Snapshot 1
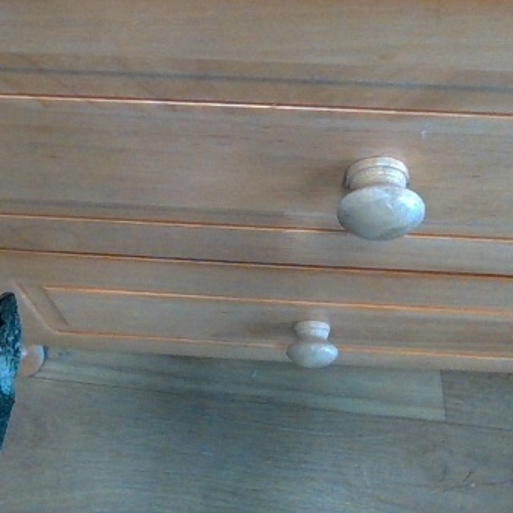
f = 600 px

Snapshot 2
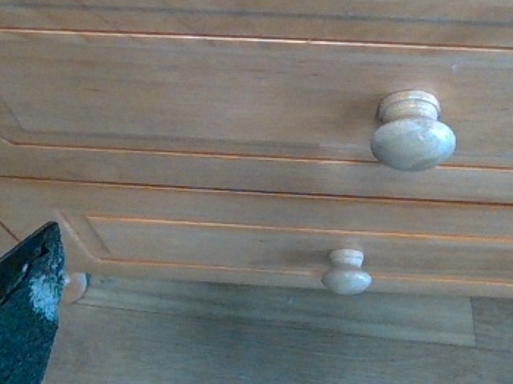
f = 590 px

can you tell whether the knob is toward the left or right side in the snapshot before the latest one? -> Right
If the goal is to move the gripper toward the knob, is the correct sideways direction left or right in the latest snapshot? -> Right
